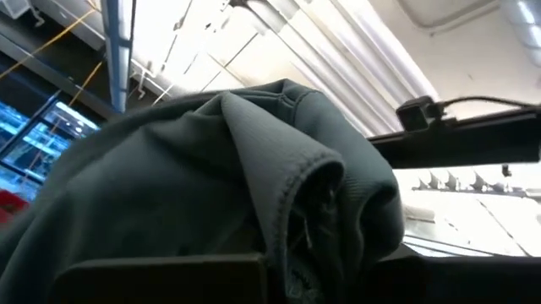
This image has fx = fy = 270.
**Question:** Find the distance between the point at (284, 216) and the camera.
**Answer:** The depth is 66 mm.

**Question:** Find the distance between the grey-green garment near (279, 194) and the camera.
**Answer:** The depth is 68 mm.

**Question:** Find the distance between the point at (36, 274) and the camera.
**Answer:** The depth is 94 mm.

**Question:** Find the distance between the point at (205, 231) and the camera.
**Answer:** The depth is 98 mm.

**Question:** Find the distance between the point at (250, 56) and the camera.
**Answer:** The depth is 2708 mm.

